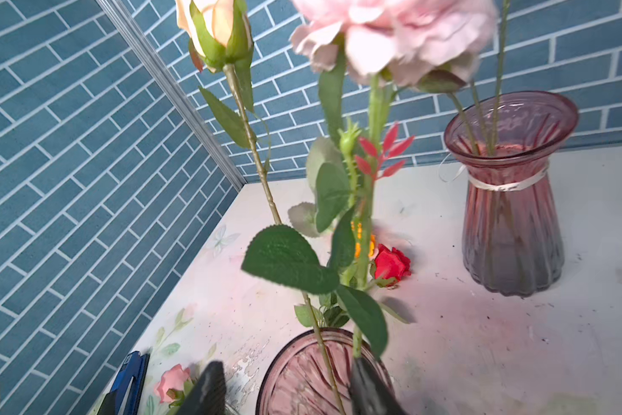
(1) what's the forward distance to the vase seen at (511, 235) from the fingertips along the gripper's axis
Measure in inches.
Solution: Around 8.1 in to go.
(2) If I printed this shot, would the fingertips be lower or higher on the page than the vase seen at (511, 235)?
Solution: The fingertips are lower in the shot.
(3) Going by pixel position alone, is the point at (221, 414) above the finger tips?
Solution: No.
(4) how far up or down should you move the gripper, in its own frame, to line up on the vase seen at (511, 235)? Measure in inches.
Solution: The gripper should go 3.1 in down.
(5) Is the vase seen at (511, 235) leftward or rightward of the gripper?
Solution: Right, that's it.
